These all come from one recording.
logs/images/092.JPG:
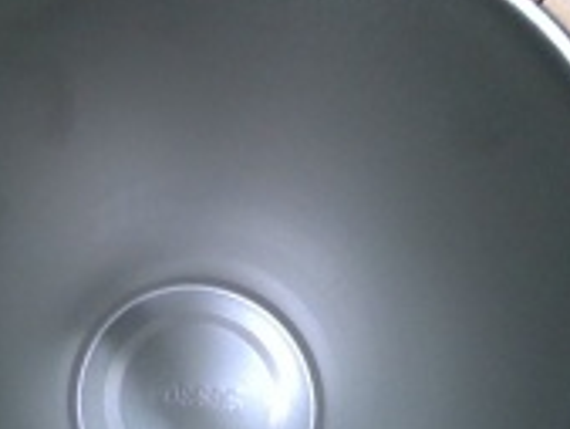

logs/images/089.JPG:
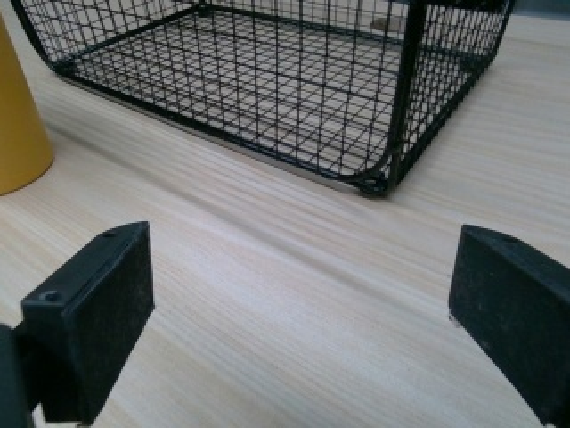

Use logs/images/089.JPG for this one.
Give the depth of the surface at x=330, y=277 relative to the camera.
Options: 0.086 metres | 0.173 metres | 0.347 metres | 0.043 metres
0.173 metres
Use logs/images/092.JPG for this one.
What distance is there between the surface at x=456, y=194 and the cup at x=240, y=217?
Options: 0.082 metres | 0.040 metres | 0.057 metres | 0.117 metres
0.040 metres
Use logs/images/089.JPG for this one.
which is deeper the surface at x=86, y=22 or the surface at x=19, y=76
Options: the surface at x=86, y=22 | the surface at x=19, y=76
the surface at x=86, y=22
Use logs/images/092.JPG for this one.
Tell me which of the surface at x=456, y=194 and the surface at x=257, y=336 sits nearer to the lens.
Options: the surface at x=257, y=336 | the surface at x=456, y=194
the surface at x=456, y=194
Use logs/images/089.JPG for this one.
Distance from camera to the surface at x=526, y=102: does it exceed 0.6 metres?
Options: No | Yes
No
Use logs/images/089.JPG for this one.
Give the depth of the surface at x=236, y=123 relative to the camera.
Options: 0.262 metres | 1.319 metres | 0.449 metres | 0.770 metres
0.262 metres
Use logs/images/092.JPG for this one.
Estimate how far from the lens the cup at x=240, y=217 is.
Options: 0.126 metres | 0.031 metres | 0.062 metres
0.126 metres
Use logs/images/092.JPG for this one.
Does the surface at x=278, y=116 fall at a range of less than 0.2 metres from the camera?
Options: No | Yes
Yes
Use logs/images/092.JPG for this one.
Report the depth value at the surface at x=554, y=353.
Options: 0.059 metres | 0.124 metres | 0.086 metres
0.086 metres
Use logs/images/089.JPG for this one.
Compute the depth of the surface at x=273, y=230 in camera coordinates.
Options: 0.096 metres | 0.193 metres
0.193 metres
